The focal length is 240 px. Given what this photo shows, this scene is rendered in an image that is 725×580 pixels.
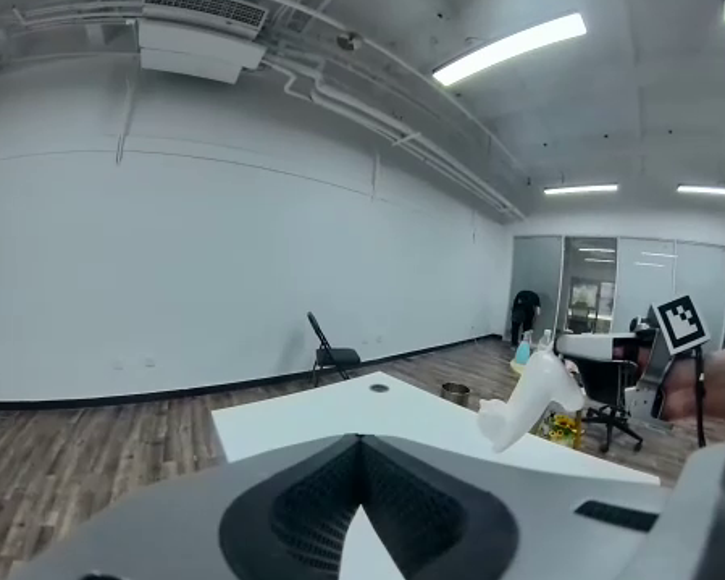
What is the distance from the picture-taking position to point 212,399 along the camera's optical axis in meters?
1.915

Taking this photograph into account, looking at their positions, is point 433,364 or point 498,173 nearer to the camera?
point 433,364

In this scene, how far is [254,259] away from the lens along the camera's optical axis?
2254 mm

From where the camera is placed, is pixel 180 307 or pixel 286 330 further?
pixel 286 330

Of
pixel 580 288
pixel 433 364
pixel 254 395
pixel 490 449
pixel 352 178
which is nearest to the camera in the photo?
pixel 490 449

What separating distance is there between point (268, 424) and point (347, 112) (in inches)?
107.86

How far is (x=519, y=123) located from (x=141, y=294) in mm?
5330

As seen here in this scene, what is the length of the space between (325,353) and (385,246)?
5.536 feet

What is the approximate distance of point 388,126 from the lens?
2527 mm

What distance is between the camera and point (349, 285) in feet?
9.598

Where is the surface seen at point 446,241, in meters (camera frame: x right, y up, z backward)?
(1.420, 0.839, -4.035)

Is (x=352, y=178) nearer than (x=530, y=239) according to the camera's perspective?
Yes

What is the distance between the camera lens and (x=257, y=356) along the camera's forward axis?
2.312 m

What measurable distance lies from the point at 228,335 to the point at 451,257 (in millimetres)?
3600

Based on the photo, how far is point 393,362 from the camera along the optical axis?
3.362 meters

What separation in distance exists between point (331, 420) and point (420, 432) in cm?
22.6

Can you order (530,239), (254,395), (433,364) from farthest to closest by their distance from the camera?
(530,239)
(433,364)
(254,395)

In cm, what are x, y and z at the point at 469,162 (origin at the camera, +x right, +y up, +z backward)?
(182.0, 223.4, -384.5)

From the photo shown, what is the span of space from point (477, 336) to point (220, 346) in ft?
15.790

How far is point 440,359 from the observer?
3.641 m

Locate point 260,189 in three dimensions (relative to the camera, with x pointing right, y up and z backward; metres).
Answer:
(-0.991, 0.999, -2.249)

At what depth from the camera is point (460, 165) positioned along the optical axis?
10.423ft

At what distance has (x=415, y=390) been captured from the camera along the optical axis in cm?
77.0
